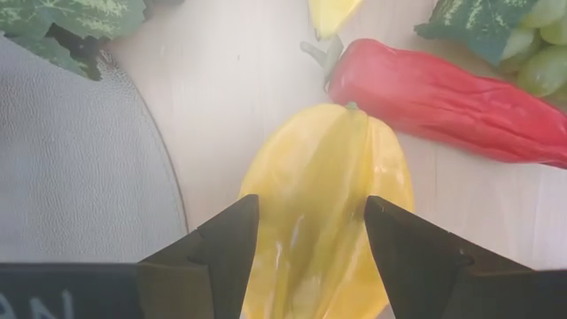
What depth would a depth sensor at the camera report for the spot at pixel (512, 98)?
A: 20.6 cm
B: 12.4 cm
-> B
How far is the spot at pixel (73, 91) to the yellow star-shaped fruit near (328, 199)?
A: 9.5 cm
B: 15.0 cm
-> B
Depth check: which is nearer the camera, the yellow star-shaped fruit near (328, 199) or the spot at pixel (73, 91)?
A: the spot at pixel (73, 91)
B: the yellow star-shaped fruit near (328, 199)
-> B
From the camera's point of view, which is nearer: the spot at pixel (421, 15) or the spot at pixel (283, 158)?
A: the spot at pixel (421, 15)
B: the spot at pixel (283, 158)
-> B
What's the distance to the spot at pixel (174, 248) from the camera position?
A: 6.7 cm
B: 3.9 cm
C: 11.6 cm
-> A
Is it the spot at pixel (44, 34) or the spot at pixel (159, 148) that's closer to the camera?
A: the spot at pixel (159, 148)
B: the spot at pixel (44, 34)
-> B
